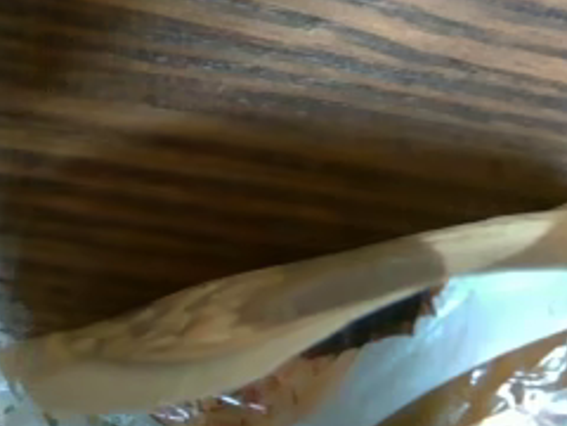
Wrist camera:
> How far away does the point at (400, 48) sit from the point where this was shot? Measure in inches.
The camera is 3.2 inches from the point at (400, 48).
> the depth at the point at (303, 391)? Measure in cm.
About 9.2 centimeters.
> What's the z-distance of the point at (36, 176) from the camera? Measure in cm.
Close to 7.9 centimeters.
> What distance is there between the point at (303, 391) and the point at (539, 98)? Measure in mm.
Estimated: 42 millimeters.
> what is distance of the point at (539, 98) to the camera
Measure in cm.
Roughly 8.7 centimeters.
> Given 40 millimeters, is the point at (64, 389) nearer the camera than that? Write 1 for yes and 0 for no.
0
